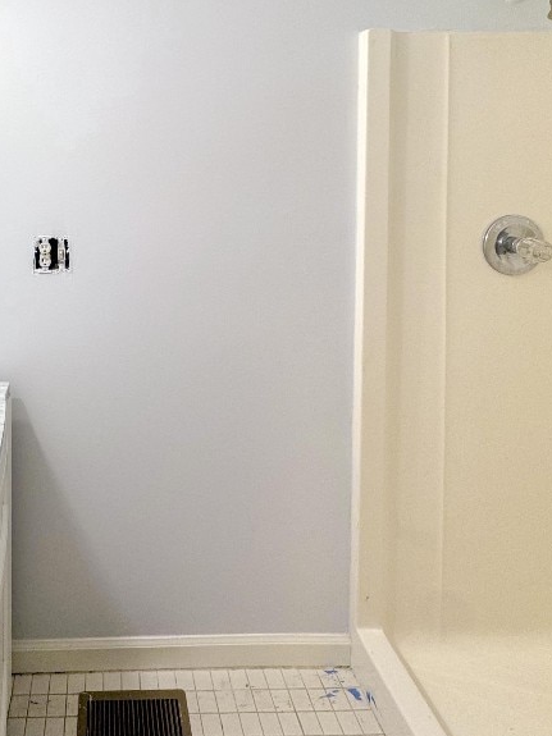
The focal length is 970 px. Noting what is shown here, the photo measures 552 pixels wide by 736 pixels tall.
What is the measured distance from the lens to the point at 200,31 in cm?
243

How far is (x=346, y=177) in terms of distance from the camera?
251 cm

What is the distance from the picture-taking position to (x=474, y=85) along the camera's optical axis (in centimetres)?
246

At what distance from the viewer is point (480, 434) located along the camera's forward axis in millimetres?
2528

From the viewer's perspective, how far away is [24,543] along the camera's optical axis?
98.8 inches

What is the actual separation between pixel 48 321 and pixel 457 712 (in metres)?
1.36

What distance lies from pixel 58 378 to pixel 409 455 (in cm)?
93

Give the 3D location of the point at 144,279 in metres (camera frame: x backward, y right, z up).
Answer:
(-2.48, -0.34, 0.23)

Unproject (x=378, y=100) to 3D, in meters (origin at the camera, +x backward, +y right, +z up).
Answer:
(-2.43, 0.26, 0.67)

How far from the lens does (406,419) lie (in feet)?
8.27

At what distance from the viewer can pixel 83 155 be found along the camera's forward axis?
2425 mm

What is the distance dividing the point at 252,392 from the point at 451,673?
0.86 meters

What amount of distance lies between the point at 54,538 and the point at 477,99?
1.57 meters

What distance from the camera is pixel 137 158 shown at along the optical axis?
2.44 meters

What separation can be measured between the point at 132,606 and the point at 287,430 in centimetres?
62

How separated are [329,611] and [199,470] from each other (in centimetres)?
53

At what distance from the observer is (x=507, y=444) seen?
2534mm

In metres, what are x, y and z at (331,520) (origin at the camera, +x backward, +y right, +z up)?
(-2.60, 0.15, -0.41)
